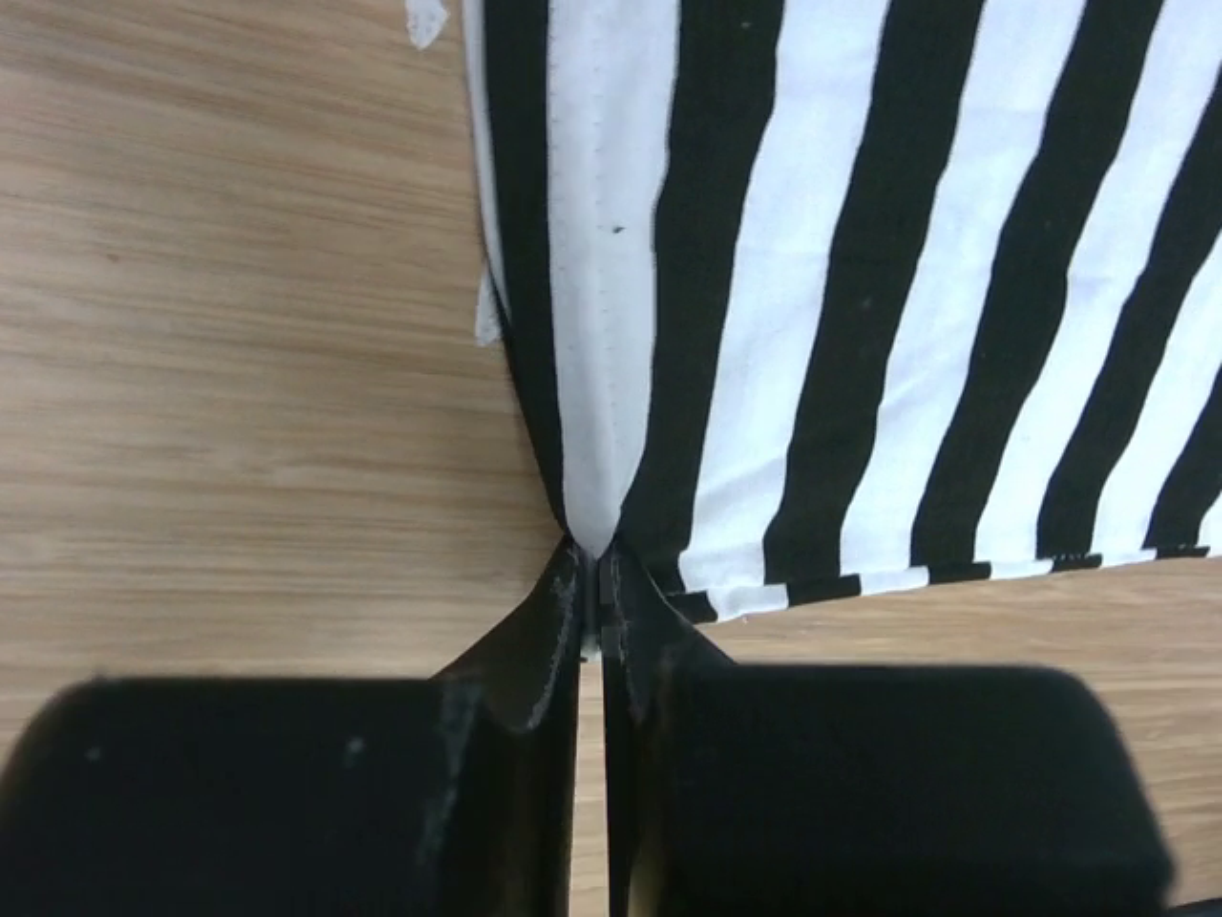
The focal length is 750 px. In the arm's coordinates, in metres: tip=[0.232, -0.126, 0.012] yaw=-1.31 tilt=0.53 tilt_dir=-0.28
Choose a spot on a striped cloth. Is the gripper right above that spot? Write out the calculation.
Striped cloth: pixel (860, 272)
Going straight down, the gripper lands at: (593, 549)
Offset right in the image ≈ 0.051 m
Offset up in the image ≈ 0.054 m
Image right, in the arm's axes = (cos(yaw), sin(yaw)) = (cos(-1.31), sin(-1.31)) = (0.258, -0.966)
Image up, in the arm's axes = (-sin(yaw), cos(yaw)) = (0.966, 0.258)
Move = offset right × image right + offset up × image up = 0.051 × (0.258, -0.966) + 0.054 × (0.966, 0.258) = (0.065, -0.035) m
Goal = tip + move = (0.232, -0.126) + (0.065, -0.035) = (0.297, -0.161) m
Length of the move = √(0.065² + (-0.035)²) = 0.074 m
Lined up (within 0.02 m)? 0.074 ≥ 0.02, so no
